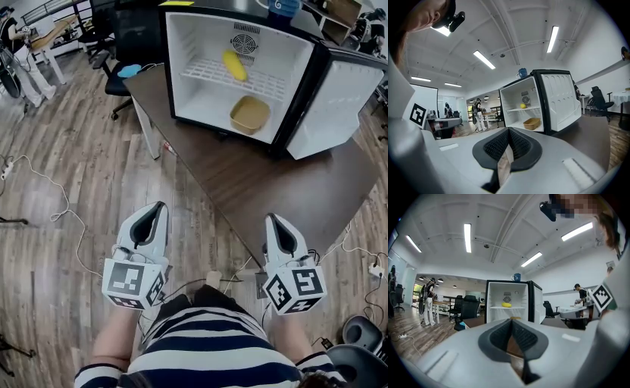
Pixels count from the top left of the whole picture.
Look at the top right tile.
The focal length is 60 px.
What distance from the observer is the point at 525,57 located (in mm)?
2915

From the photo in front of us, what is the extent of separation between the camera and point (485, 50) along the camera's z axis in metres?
2.11

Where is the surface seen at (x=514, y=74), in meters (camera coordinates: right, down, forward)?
(0.317, -1.436, 3.458)

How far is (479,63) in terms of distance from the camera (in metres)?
2.82

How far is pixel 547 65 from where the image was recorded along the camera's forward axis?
2931 mm

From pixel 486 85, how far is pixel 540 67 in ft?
12.57

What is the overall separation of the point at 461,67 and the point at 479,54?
2.17 meters

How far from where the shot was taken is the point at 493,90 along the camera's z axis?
376.8 centimetres

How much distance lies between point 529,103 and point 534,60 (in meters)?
3.82

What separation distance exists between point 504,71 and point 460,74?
3220 millimetres

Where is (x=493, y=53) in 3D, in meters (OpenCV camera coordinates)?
(-0.812, -2.227, 2.395)

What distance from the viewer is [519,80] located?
0.48 metres

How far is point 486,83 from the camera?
3956mm

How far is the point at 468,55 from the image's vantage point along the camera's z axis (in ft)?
6.74

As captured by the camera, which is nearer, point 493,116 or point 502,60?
point 502,60

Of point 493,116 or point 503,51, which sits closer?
point 503,51
